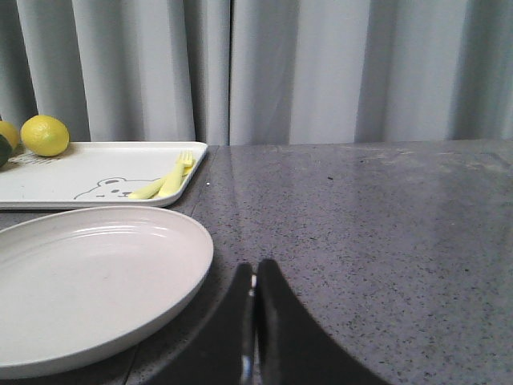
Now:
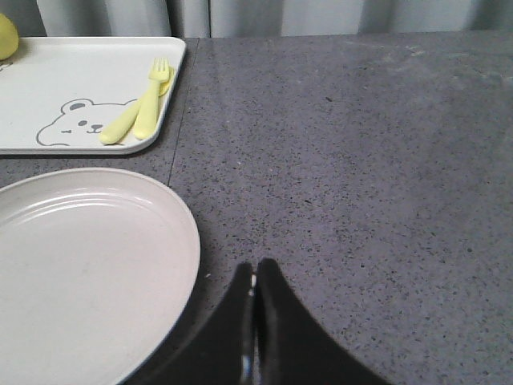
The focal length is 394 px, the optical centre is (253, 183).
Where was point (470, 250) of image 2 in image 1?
[467, 270]
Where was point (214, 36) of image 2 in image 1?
[231, 144]
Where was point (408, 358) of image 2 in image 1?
[413, 343]
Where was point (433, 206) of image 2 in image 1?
[429, 242]
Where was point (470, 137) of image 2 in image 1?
[459, 200]
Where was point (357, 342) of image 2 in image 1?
[362, 331]
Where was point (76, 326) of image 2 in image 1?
[93, 317]
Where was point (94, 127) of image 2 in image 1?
[124, 193]
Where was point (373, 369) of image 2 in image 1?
[379, 350]
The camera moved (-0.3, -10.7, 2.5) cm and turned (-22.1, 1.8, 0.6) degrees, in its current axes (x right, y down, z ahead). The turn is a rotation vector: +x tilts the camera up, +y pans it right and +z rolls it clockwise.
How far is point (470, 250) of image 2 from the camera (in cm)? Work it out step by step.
In image 1: (467, 270)
Lens distortion: small
With the camera's turn undone = (467, 270) rotated by (22.1, -1.8, -0.6) degrees = (450, 114)
Parallax in y = 114 - 250 = -136 px
Pixels from centre = 114 - 183 = -69 px
Depth = (focal length * move down - pixels from centre * move ahead) / parallax = (394 * (-10.7) - (-69) * 2.5) / (-136) = (-4215.8 - (-172.5)) / (-136) = -4043.3 / (-136) = 29.7 cm
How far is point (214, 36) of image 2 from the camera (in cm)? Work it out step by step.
In image 1: (231, 144)
Lens distortion: small
With the camera's turn undone = (231, 144) rotated by (22.1, -1.8, -0.6) degrees = (214, -24)
Parallax in y = -24 - 36 = -60 px
Pixels from centre = -24 - 183 = -207 px
Depth = (focal length * move down - pixels from centre * move ahead) / parallax = (394 * (-10.7) - (-207) * 2.5) / (-60) = (-4215.8 - (-517.5)) / (-60) = -3698.3 / (-60) = 61.6 cm
